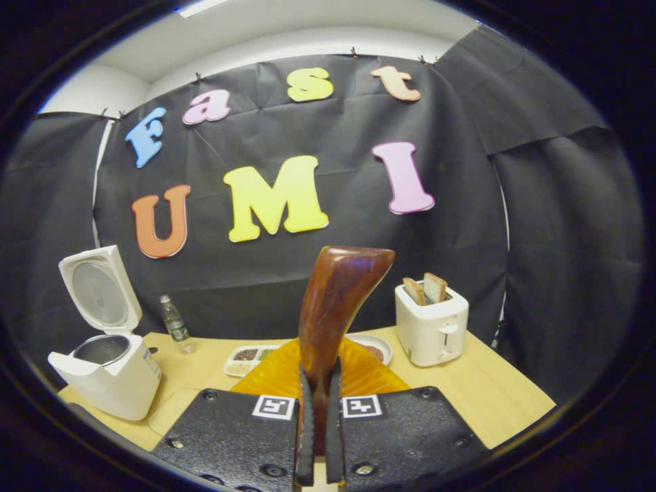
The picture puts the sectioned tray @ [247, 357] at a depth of 20 inches.
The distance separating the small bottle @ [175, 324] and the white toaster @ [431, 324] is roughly 27 inches.
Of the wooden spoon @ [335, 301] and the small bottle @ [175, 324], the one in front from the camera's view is the wooden spoon.
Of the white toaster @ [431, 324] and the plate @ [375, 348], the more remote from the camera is the plate.
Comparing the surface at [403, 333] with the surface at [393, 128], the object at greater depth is the surface at [393, 128].
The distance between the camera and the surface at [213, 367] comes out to 18 inches.
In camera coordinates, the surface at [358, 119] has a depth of 28 inches.
